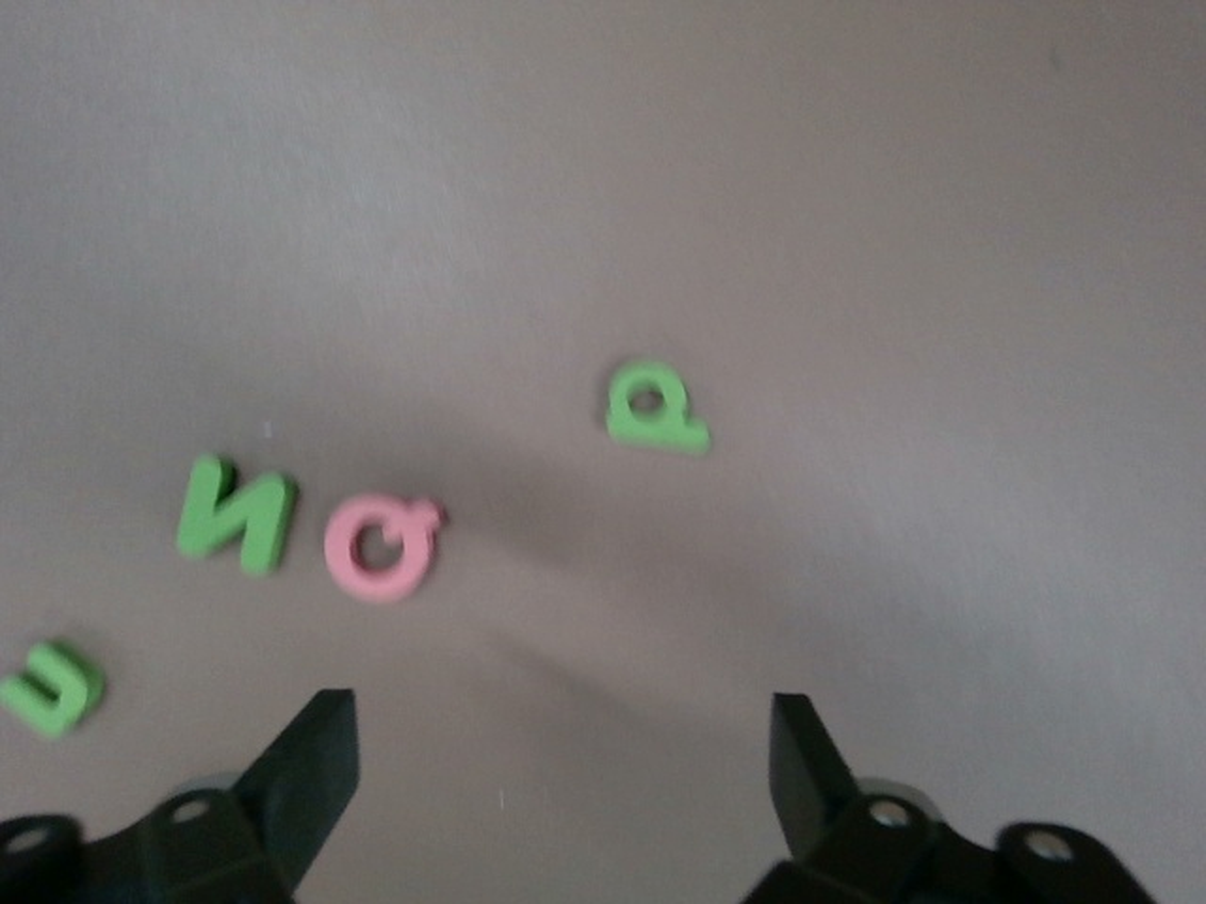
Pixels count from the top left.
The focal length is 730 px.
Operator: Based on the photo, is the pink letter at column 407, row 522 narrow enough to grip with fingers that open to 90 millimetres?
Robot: yes
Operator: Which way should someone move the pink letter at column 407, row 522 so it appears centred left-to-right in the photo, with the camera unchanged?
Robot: right
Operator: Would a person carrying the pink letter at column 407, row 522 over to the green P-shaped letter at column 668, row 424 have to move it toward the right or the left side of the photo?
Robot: right
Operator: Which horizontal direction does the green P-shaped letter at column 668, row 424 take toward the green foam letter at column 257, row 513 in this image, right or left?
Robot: left
